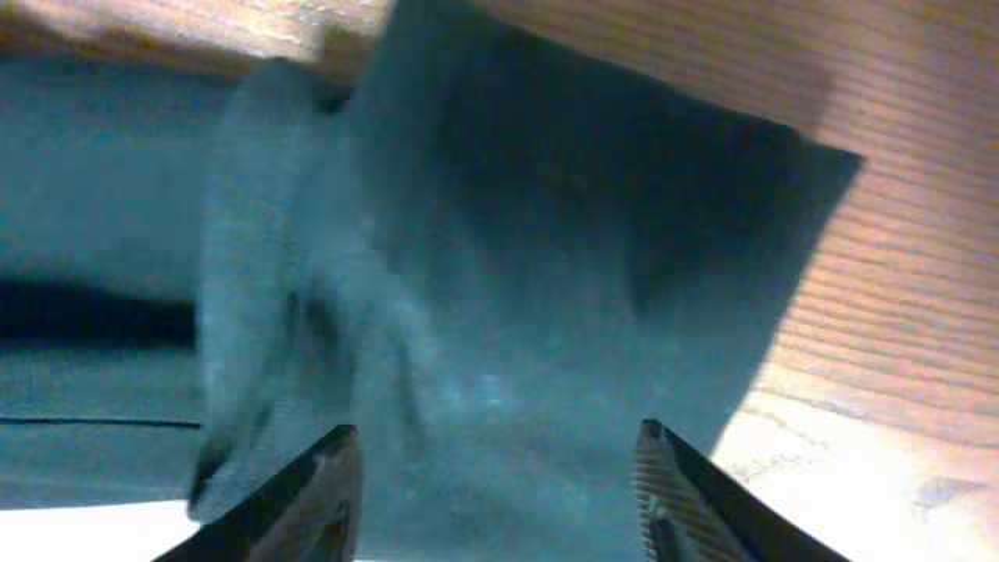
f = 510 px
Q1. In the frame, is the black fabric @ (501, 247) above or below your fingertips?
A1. Above.

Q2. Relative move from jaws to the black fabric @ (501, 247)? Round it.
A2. Right 0.00 m / up 0.02 m / forward 0.07 m.

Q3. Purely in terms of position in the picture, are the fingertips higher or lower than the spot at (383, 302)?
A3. Lower.

